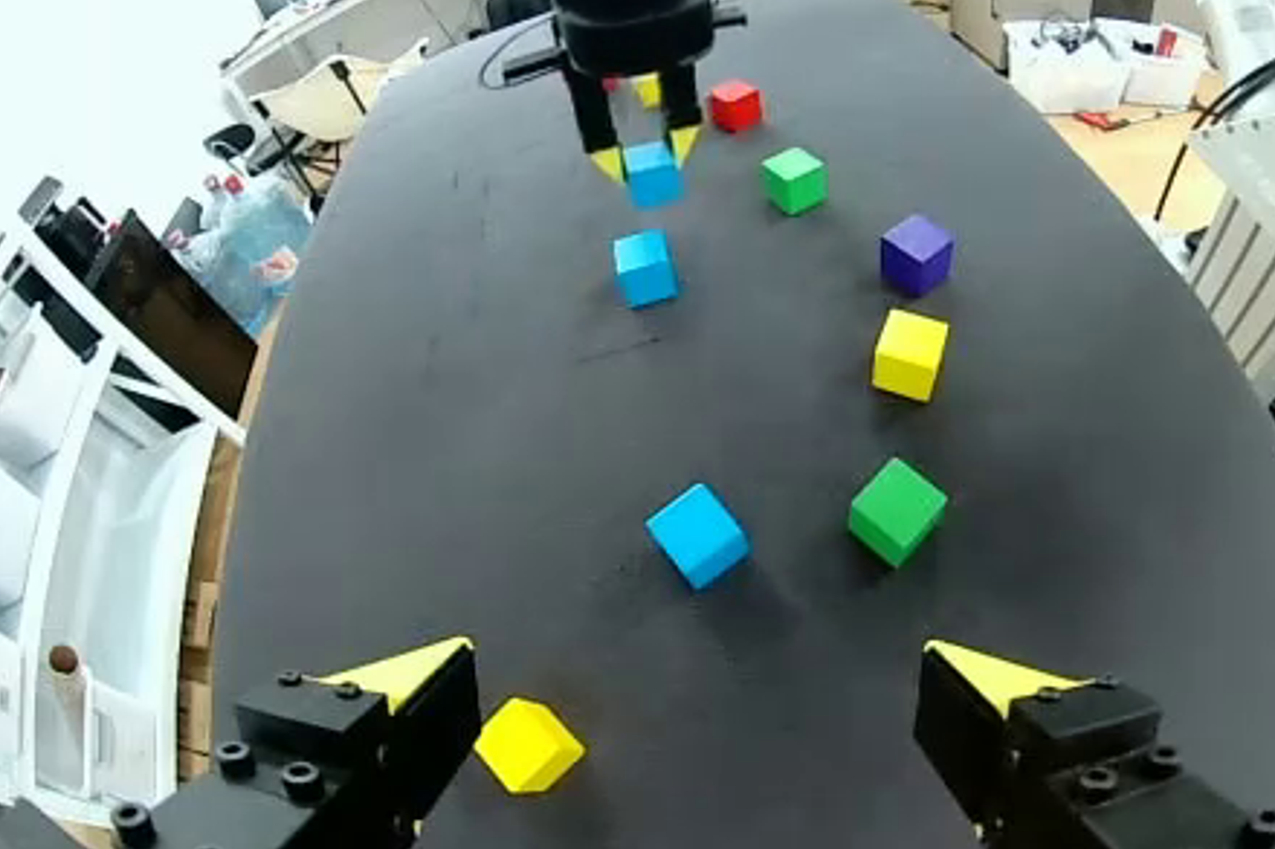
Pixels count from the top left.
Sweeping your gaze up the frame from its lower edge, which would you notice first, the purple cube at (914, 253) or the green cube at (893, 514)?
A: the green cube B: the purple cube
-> A
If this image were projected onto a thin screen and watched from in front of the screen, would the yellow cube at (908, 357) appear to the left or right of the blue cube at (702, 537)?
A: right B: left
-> A
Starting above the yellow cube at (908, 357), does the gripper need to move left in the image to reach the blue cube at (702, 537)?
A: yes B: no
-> A
